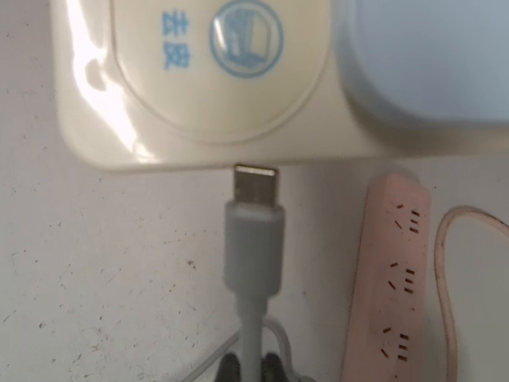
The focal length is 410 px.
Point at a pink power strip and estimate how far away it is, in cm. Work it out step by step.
Pixel: (385, 333)
Opposite edges: (347, 340), (422, 347)
Size in pixels = √((422 − 347)² + (347 − 340)²) = 75 px
Physical size ≈ 5.1 cm
Distance from the camera = focal length × physical size / size in pixels = 410 × 5.1 / 75 = 27.9 cm
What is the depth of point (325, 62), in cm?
8.0
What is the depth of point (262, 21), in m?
0.080
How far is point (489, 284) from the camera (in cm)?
36.0
